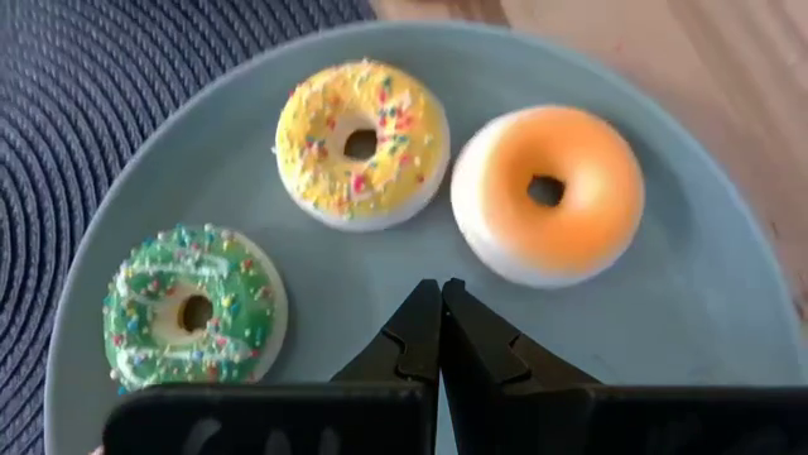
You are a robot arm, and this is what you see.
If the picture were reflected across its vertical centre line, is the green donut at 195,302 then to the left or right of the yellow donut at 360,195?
Right
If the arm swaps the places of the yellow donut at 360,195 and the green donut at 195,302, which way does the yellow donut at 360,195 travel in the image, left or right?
Left
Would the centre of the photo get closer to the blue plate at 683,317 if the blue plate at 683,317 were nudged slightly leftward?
Yes
